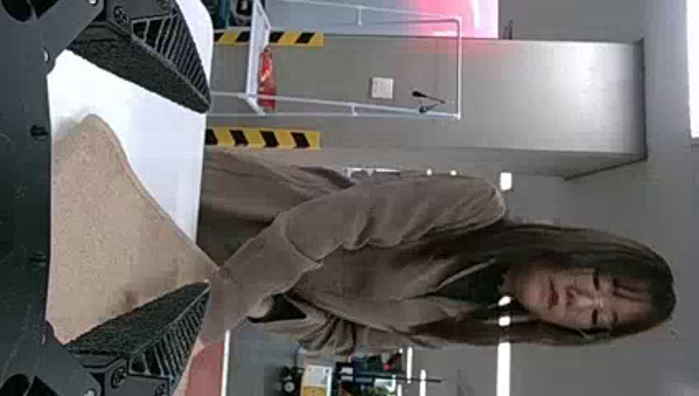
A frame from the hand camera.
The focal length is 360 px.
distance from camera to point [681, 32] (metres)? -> 1.84 m
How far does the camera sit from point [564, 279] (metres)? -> 0.59 m
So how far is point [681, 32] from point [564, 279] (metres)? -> 2.10 m
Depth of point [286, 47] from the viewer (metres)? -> 2.19 m
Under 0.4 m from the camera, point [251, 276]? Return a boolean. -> false
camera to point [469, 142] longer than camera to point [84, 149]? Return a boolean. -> true
